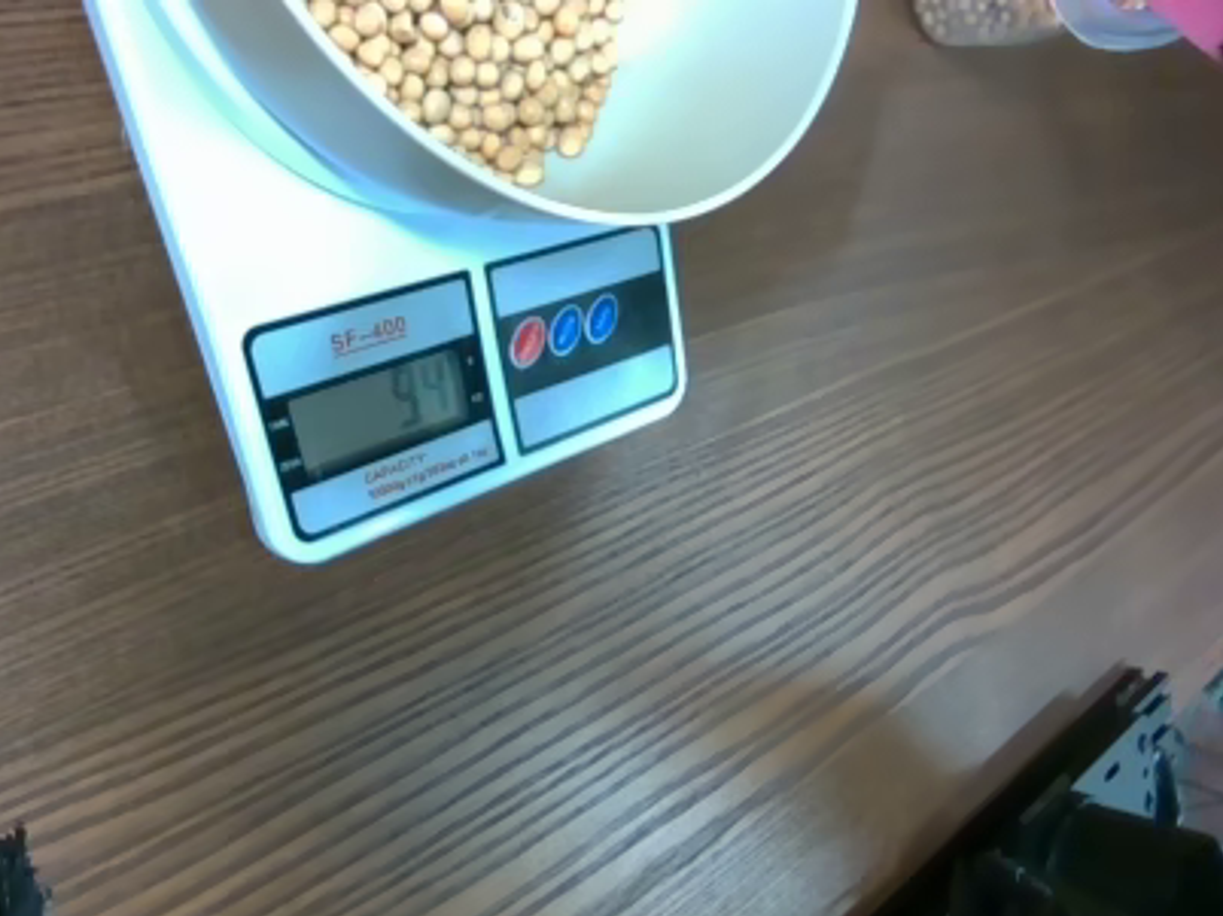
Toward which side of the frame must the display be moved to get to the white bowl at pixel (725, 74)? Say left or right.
right
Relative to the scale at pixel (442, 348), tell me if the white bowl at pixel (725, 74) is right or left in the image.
right
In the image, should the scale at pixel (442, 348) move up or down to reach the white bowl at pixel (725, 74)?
up
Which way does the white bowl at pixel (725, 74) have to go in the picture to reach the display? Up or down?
down
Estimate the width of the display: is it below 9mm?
no
